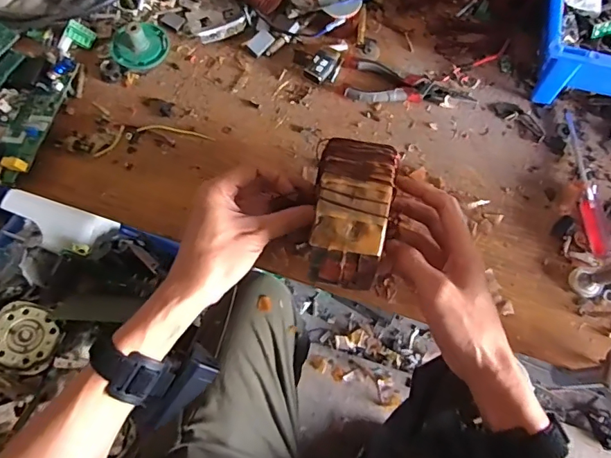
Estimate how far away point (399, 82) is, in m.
0.541
